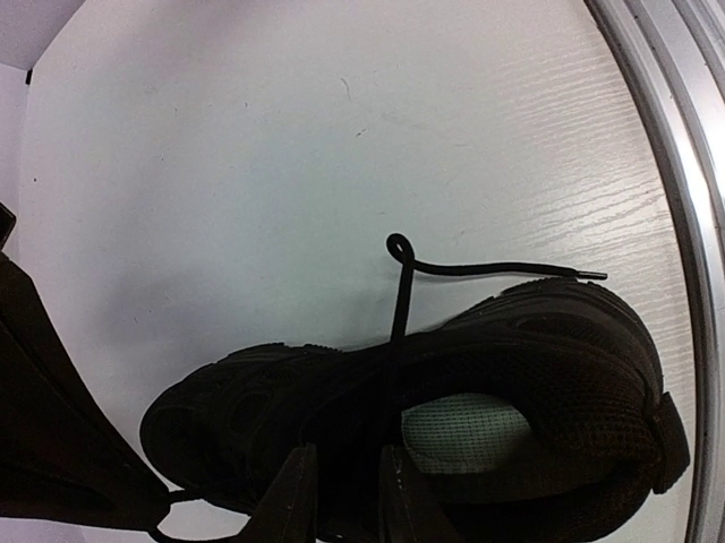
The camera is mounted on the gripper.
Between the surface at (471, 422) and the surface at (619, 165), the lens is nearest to the surface at (471, 422).
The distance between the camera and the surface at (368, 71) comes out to 204 millimeters.
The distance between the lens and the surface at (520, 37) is 169 millimeters.
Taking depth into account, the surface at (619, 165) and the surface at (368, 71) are 145 millimeters apart.
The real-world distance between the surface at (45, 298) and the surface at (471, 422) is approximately 500 millimeters.
